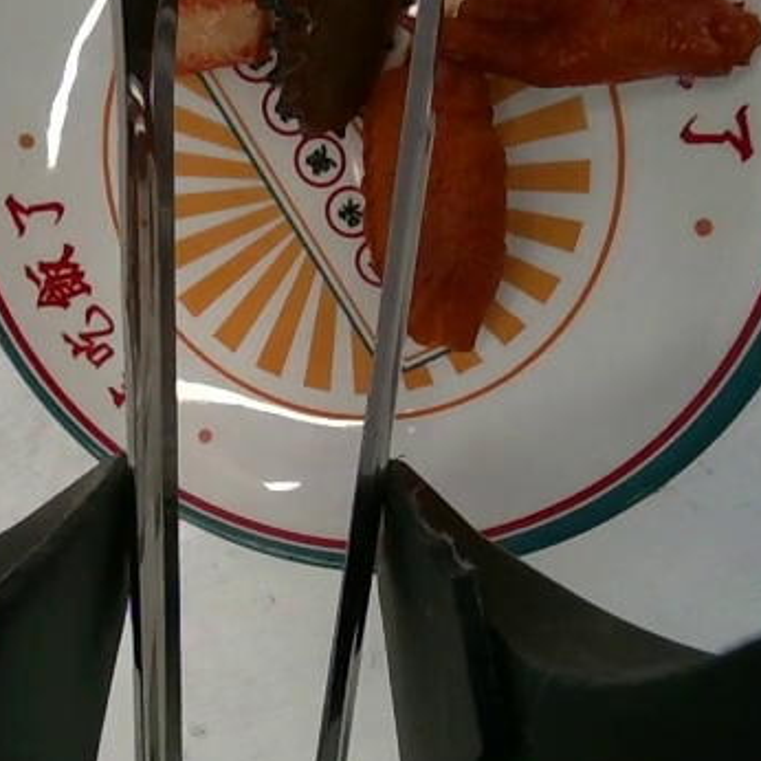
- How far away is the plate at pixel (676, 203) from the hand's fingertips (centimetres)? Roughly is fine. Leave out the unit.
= 11
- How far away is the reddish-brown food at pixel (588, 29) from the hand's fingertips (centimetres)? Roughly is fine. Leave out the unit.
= 10
